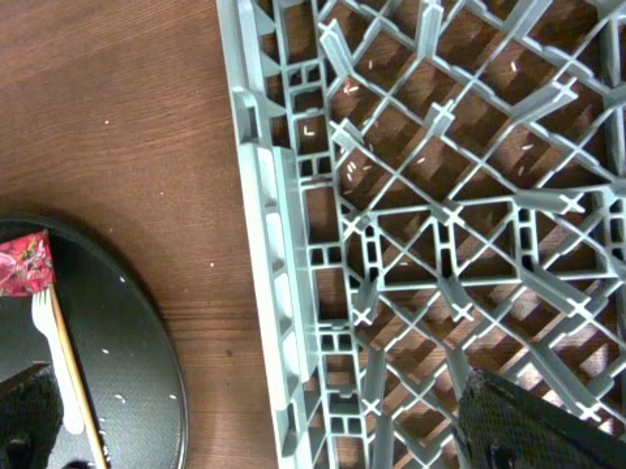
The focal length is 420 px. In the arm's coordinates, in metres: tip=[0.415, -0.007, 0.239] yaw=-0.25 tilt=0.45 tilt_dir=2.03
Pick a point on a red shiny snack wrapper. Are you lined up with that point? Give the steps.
Red shiny snack wrapper: at (9, 269)
Going straight down, the gripper lands at: (356, 253)
Error right in the picture: about -0.330 m
Error up in the picture: about -0.030 m
Picture right, in the arm's axes = (cos(yaw), sin(yaw)) = (cos(-0.25), sin(-0.25)) = (0.969, -0.247)
Picture up, in the arm's axes = (-sin(yaw), cos(yaw)) = (0.247, 0.969)
Move = error right * picture right + error up * picture up = -0.330 * (0.969, -0.247) + (-0.030) * (0.247, 0.969) = (-0.327, 0.052) m
Target = tip + move = (0.415, -0.007) + (-0.327, 0.052) = (0.088, 0.045) m
Length of the move = sqrt((-0.327)^2 + 0.052^2) = 0.331 m
Lined up (within 0.02 m)? 0.331 >= 0.02, so no
